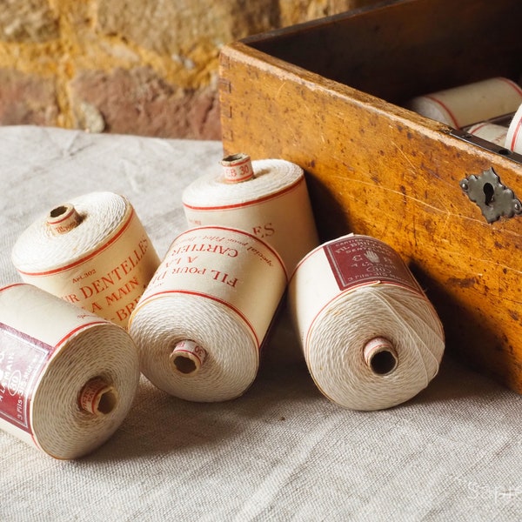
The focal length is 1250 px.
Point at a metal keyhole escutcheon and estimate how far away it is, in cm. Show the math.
Pixel: (491, 196)
Edges: (465, 177), (517, 214)
Size in the image = sqrt((517 - 465)**2 + (214 - 177)**2) = 64 px
Actual size ~ 2.4 cm
Depth = focal length * actual size / size in the image = 1250 * 2.4 / 64 = 46.9 cm
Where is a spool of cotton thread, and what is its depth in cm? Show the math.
Pixel: (364, 324)
Edges: (325, 244), (402, 402)
Size in the image = sqrt((402 - 325)**2 + (402 - 244)**2) = 176 px
Actual size ~ 6.9 cm
Depth = focal length * actual size / size in the image = 1250 * 6.9 / 176 = 49.0 cm
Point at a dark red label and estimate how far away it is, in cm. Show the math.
Pixel: (367, 263)
Edges: (324, 251), (418, 284)
Size in the image = sqrt((418 - 324)**2 + (284 - 251)**2) = 100 px
Actual size ~ 4.0 cm
Depth = focal length * actual size / size in the image = 1250 * 4.0 / 100 = 50.0 cm
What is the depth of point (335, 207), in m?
0.566
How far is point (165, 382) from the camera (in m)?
0.511
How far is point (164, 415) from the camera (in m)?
0.514
